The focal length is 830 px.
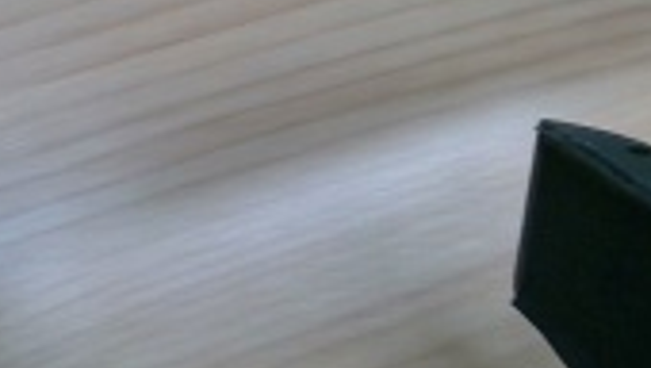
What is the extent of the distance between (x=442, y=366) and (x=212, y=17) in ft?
0.20

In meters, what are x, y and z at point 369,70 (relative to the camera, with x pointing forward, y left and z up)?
(0.134, -0.006, 0.018)

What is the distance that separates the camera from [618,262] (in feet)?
0.28

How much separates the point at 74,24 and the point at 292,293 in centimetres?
5.4

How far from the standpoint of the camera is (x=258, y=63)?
13.0 cm

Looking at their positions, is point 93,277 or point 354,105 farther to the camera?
point 354,105

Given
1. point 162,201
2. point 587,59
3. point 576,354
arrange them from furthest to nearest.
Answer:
point 587,59 → point 162,201 → point 576,354

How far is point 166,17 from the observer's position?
0.428ft

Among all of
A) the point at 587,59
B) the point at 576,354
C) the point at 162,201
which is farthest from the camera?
the point at 587,59

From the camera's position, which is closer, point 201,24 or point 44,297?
point 44,297

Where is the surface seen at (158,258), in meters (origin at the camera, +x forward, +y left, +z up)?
(0.112, 0.023, -0.010)

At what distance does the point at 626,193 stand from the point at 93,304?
6.4 cm

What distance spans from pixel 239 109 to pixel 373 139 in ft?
0.07

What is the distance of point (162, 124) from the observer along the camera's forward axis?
4.78 inches

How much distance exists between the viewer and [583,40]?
146 mm

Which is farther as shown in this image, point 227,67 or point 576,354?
point 227,67

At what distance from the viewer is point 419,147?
0.13 metres

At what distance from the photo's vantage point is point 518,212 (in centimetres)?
12.8

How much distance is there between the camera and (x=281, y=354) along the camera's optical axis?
11.1 cm

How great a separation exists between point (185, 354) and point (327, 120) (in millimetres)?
42

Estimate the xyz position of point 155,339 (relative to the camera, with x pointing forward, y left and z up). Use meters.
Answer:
(0.107, 0.022, -0.020)

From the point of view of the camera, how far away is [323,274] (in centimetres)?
11.7
